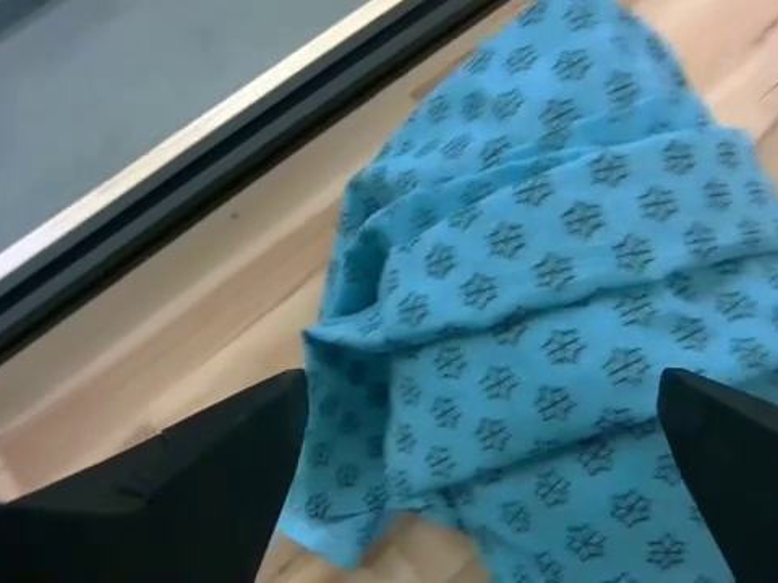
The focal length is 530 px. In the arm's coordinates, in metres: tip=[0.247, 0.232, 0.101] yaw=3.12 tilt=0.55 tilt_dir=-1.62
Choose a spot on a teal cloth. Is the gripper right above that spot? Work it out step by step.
Teal cloth: pixel (569, 250)
Going straight down, the gripper lands at: (475, 391)
Offset right in the image: about 0.023 m
Offset up in the image: about 0.035 m
Image right, in the arm's axes = (cos(yaw), sin(yaw)) = (cos(3.12), sin(3.12)) = (-1.000, 0.022)
Image up, in the arm's axes = (-sin(yaw), cos(yaw)) = (-0.022, -1.000)
Move = offset right * image right + offset up * image up = 0.023 * (-1.000, 0.022) + 0.035 * (-0.022, -1.000) = (-0.024, -0.034) m
Goal = tip + move = (0.247, 0.232) + (-0.024, -0.034) = (0.223, 0.198) m
Distance to move = sqrt((-0.024)^2 + (-0.034)^2) = 0.042 m
Lined up (within 0.02 m)? 0.042 >= 0.02, so no
